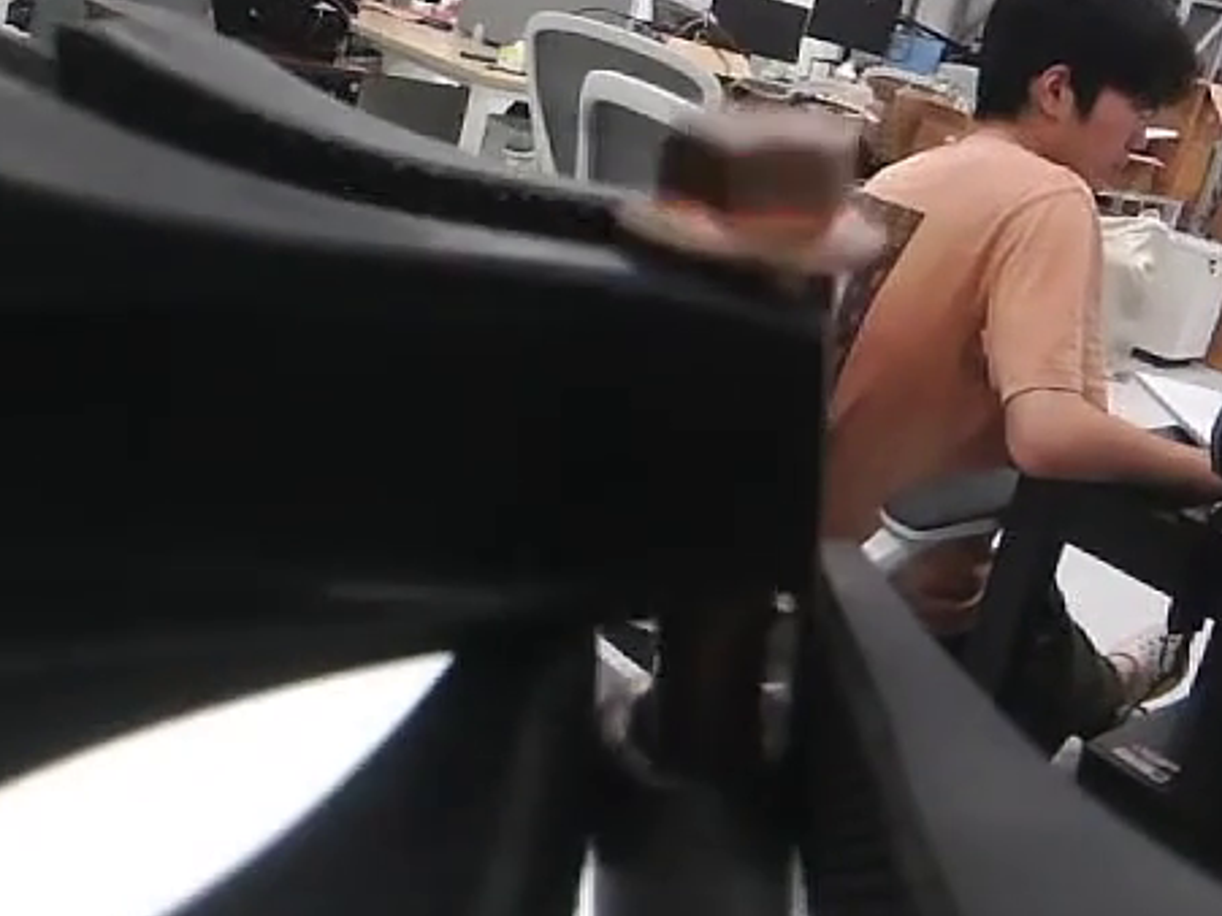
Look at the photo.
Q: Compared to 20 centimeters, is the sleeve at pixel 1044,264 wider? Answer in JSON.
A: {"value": false}
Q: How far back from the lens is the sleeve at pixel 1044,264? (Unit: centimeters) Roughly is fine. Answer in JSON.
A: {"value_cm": 140}
